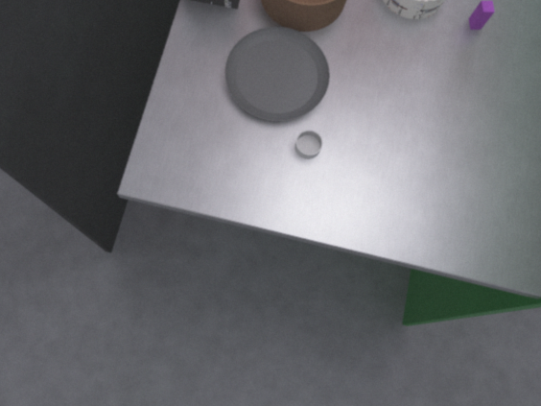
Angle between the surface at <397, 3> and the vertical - 1 degree
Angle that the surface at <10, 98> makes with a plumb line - 0 degrees
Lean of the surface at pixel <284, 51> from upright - 90 degrees
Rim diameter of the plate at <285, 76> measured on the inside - 213 mm
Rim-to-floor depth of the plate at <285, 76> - 13 mm
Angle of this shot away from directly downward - 16 degrees
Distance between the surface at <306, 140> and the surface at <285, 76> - 147 mm
